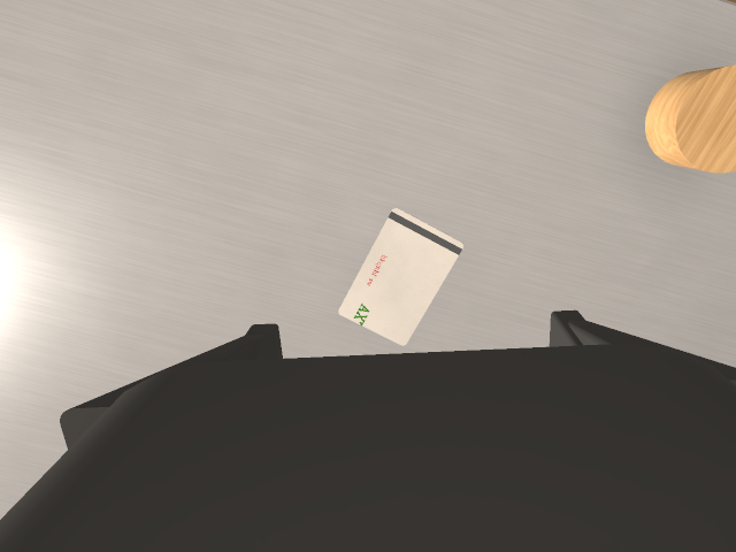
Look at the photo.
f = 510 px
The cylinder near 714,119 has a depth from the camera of 10.5 inches.
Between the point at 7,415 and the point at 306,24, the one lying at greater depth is the point at 7,415.
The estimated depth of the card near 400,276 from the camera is 13.8 inches.
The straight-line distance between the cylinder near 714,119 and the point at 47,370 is 18.5 inches.
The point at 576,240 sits 13.1 inches from the camera.
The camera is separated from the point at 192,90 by 12.9 inches.
